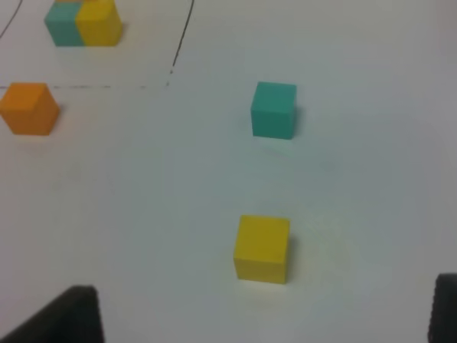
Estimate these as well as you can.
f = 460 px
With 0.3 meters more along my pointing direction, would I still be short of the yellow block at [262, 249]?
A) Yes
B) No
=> B
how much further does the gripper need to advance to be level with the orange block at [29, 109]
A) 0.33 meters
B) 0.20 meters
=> A
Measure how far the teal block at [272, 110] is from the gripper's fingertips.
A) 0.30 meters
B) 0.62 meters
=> A
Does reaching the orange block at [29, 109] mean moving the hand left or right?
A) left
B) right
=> A
